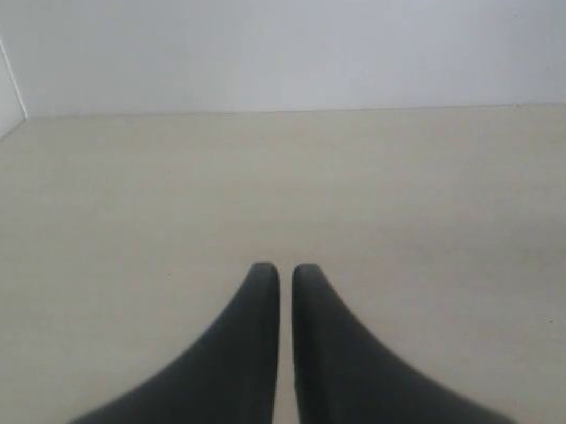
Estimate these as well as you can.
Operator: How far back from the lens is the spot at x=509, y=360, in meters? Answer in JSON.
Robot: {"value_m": 0.344}
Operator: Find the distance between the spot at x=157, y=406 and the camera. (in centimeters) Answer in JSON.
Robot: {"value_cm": 6.2}
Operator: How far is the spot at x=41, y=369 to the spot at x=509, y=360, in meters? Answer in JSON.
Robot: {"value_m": 0.314}
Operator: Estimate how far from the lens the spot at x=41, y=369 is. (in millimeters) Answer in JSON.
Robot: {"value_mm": 371}
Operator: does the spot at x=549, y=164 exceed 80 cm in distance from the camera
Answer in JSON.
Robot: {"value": false}
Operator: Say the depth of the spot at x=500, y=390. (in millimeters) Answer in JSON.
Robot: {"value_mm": 327}
